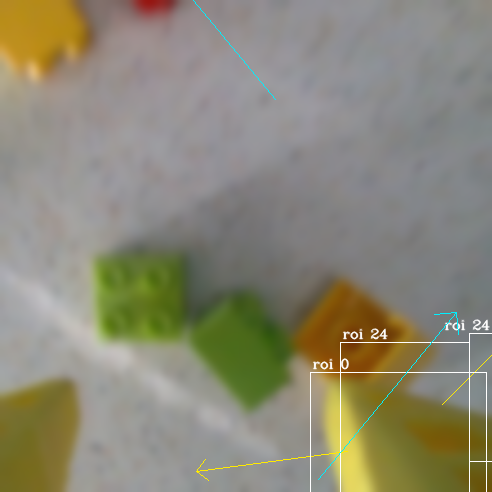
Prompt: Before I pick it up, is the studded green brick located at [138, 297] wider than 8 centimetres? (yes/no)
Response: no

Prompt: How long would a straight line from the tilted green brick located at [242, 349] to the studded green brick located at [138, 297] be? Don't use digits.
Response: four centimetres

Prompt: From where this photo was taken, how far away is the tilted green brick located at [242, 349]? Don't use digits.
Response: thirteen centimetres

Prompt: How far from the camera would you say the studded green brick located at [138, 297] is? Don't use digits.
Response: fourteen centimetres

